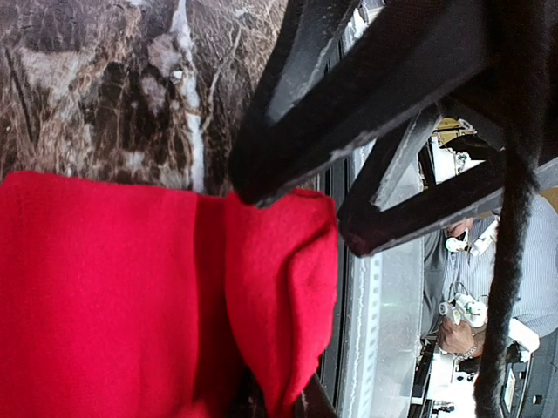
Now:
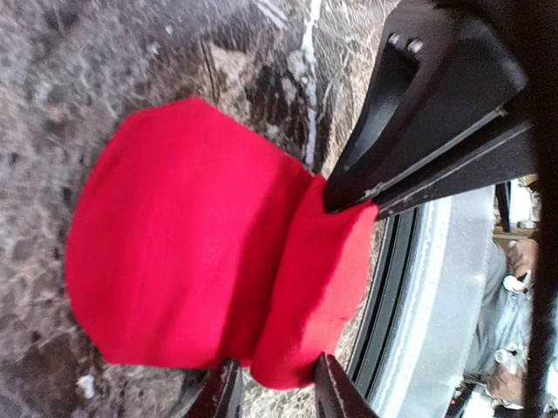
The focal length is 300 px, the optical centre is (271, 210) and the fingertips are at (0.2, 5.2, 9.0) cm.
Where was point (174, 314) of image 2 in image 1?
out of view
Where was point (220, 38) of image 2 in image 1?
[37, 36]
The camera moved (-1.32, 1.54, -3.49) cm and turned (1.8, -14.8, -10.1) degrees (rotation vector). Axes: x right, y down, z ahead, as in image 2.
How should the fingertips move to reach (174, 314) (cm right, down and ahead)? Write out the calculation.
Same point in image 1: out of view, so can't triangulate
Estimated depth: about 7.7 cm
Right of the camera: about -2.7 cm
Down from the camera: about 2.9 cm
From the fingertips = (right, down, depth) - fingertips = (-2.7, 2.9, 7.7) - (0.2, 5.2, 9.0) = (-2.9, -2.3, -1.3) cm
If I closed now, would that point be between the fingertips? no
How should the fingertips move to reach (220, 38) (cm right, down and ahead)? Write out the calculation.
Same point in image 1: (37, 36)
Lens distortion: too large to triangulate
Estimated depth: about 9.1 cm
Right of the camera: about -1.8 cm
Down from the camera: about -5.9 cm
From the fingertips = (right, down, depth) - fingertips = (-1.8, -5.9, 9.1) - (0.2, 5.2, 9.0) = (-2.0, -11.1, 0.1) cm
If I closed now, would that point be between the fingertips? no
